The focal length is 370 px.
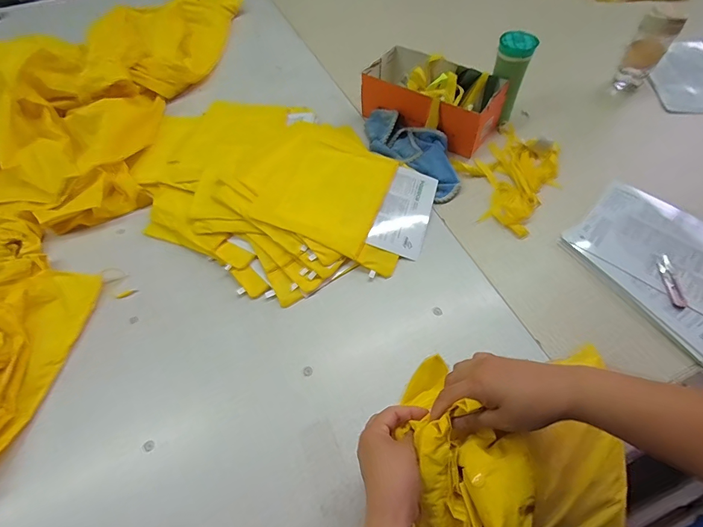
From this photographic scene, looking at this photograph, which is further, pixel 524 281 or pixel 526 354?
pixel 524 281

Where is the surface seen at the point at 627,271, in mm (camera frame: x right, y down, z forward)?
(495, 13, 656)

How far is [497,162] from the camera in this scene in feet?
2.73

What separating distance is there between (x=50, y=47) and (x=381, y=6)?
166.8cm

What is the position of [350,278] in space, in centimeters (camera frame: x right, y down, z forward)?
(-0.1, 2.8, 67.2)

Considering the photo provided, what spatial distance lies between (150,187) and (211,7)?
0.83 meters

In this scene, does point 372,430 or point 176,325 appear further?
point 176,325

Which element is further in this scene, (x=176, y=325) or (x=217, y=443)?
(x=176, y=325)

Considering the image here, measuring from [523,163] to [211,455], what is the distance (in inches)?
32.19

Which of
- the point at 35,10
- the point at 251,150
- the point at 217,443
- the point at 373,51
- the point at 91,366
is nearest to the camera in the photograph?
the point at 217,443

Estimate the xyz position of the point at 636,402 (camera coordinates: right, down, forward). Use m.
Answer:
(0.242, 0.118, 0.311)

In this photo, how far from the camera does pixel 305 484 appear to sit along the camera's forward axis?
0.51 metres

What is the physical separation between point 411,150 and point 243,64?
0.65 metres

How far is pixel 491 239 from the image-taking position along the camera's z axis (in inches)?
27.95

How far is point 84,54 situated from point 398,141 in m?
0.82

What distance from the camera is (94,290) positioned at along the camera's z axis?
70.4 centimetres

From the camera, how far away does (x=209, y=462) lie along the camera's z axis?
1.761 feet

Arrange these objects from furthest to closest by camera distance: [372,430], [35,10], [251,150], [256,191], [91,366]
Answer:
[35,10] → [251,150] → [256,191] → [91,366] → [372,430]

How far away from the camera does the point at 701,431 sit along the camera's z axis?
0.29 meters

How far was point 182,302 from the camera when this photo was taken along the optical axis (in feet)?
2.19

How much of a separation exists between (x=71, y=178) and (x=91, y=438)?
0.52m

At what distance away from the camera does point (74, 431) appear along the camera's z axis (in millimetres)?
551

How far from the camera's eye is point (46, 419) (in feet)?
1.83
